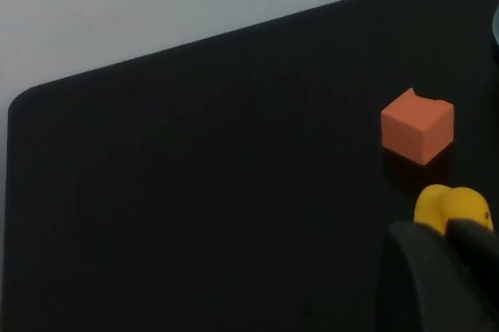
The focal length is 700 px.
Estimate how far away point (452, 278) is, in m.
0.09
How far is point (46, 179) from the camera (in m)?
0.62
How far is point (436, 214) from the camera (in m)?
0.47
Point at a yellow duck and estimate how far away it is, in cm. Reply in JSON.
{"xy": [452, 208], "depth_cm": 45.8}
